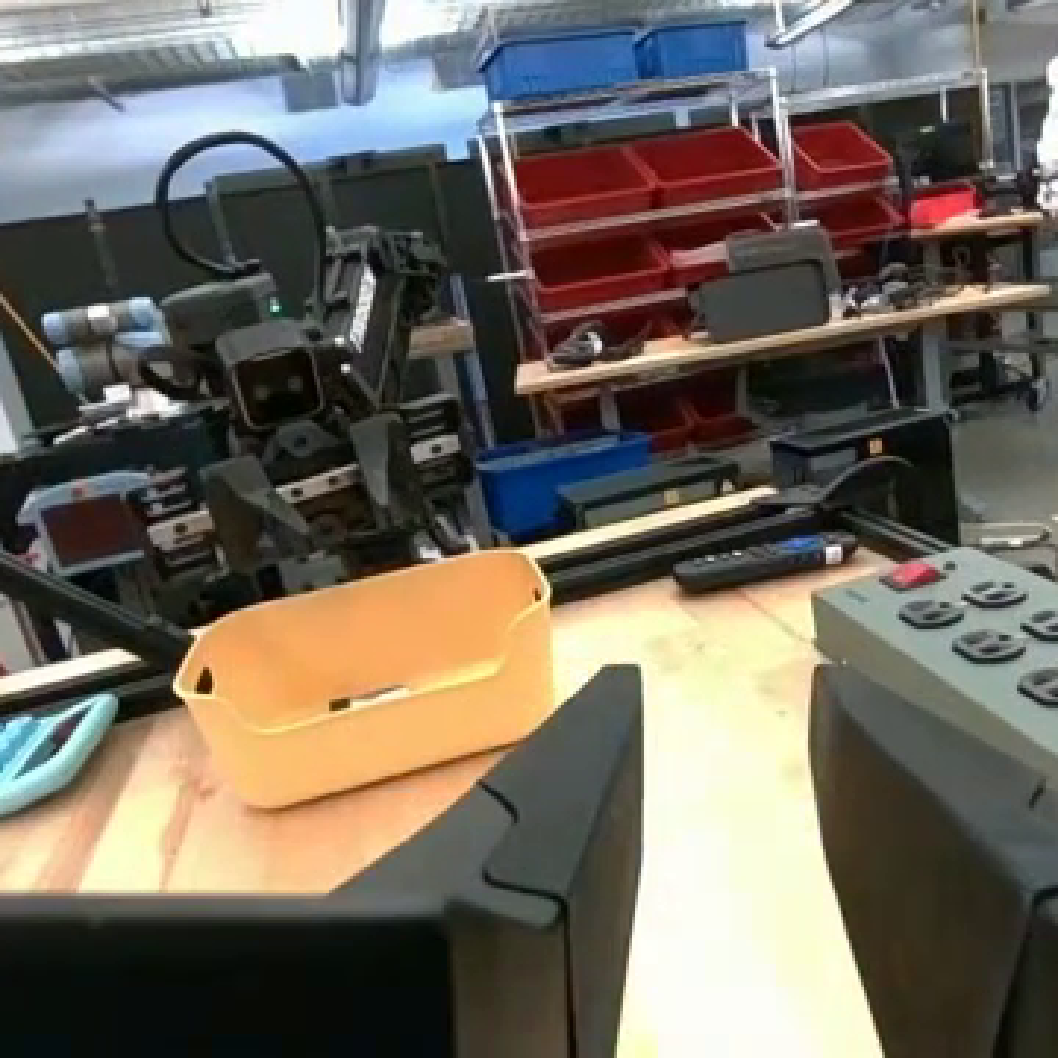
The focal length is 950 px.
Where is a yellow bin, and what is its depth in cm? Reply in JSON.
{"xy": [430, 636], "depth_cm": 61.5}
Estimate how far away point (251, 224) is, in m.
3.085
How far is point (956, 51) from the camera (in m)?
4.394
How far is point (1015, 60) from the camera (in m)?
4.359
